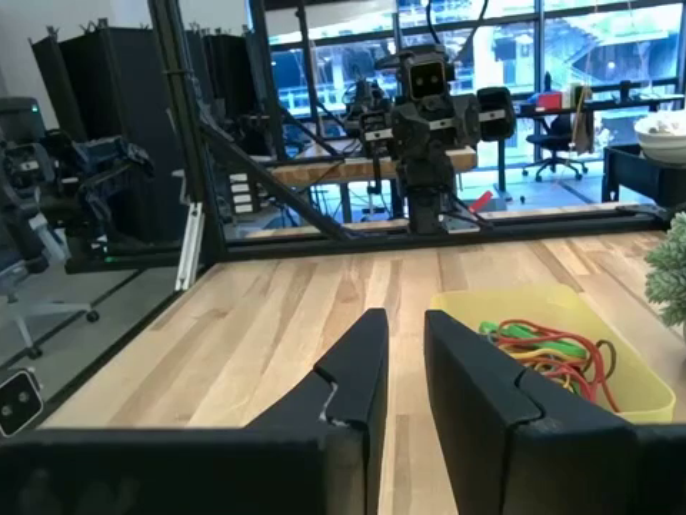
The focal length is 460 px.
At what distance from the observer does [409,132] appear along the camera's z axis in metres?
0.568

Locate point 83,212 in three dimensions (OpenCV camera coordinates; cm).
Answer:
(-44.6, -7.8, 82.7)

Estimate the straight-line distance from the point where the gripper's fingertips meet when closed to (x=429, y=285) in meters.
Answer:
0.512

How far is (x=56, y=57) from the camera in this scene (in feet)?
11.140

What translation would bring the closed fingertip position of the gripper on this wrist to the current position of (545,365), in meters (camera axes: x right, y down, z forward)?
(0.125, 0.058, 0.210)

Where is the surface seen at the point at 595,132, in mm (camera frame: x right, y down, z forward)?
(2174, -1077, 3864)

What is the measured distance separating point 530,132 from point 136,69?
127.87 inches

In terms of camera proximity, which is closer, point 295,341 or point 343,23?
point 295,341

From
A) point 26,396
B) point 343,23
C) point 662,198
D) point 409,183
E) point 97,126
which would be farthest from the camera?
point 343,23

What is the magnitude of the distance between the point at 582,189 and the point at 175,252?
11.460ft

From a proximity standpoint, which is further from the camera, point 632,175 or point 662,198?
point 632,175

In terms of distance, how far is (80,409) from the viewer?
1.453 feet

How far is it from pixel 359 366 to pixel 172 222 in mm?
3803

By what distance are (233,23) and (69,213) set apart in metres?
3.489

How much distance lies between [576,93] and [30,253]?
4.154m

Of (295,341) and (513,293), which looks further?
(295,341)

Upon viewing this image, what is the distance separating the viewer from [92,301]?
2968 millimetres

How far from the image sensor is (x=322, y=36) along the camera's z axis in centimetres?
439.5

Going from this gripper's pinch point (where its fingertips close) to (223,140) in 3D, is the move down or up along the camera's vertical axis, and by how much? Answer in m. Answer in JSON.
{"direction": "up", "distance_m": 0.204}

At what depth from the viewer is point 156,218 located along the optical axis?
3606 millimetres

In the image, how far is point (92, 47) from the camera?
10.730ft

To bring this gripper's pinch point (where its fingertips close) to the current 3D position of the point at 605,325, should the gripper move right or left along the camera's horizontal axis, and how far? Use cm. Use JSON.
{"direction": "right", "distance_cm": 17.7}

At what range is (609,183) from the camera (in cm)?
142.8

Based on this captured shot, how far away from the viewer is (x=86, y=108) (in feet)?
11.333

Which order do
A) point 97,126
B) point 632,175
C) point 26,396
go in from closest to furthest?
point 26,396 < point 632,175 < point 97,126

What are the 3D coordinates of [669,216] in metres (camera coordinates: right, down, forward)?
(0.497, -0.062, 0.674)

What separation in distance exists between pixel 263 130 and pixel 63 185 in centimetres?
183.0
